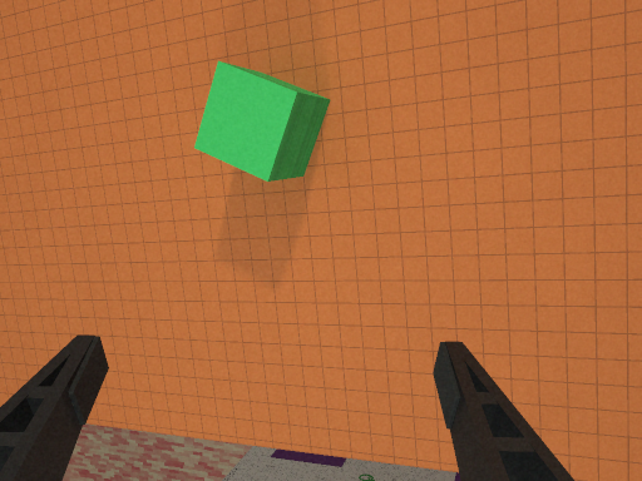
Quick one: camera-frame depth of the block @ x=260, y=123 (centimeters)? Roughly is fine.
22 cm
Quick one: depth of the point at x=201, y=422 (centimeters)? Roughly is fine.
30 cm
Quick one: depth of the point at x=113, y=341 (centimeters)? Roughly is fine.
32 cm
